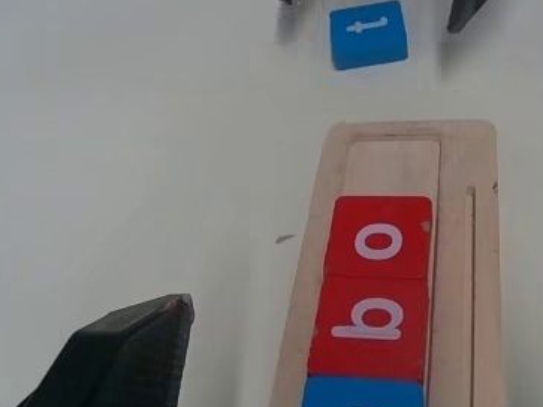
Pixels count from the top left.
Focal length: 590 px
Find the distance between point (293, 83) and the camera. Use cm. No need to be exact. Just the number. 24
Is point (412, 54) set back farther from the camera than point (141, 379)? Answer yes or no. Yes
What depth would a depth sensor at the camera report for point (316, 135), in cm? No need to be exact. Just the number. 22
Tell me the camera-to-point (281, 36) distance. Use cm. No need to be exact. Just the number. 27
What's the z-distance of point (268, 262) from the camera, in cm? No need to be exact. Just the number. 19
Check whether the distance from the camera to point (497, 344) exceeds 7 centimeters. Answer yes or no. Yes
